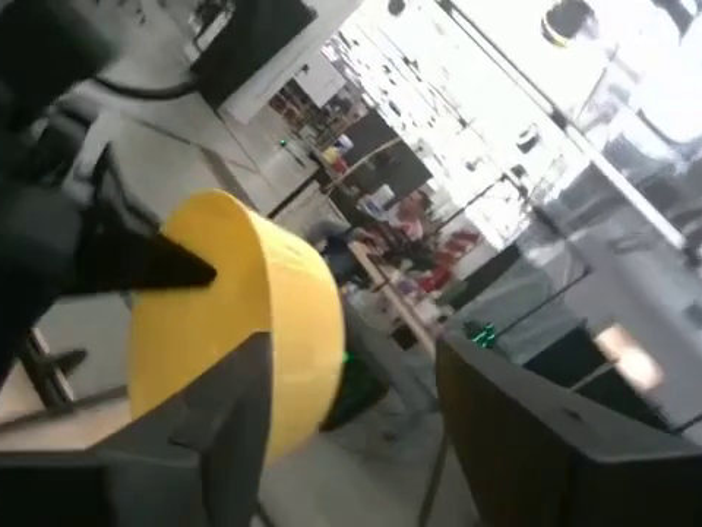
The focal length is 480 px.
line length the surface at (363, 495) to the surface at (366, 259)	145 cm
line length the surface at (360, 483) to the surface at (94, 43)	308 cm
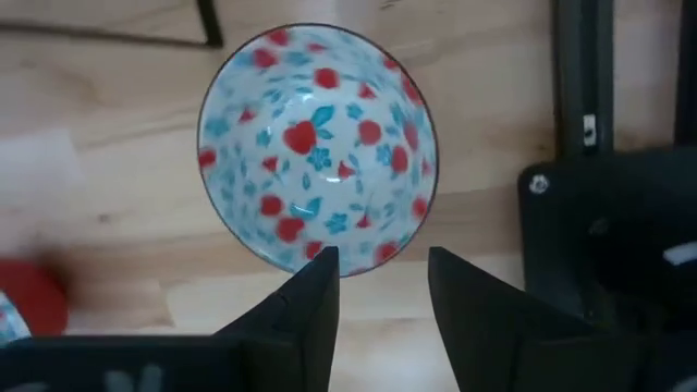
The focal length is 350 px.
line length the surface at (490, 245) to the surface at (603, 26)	13 cm
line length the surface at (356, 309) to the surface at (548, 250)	13 cm
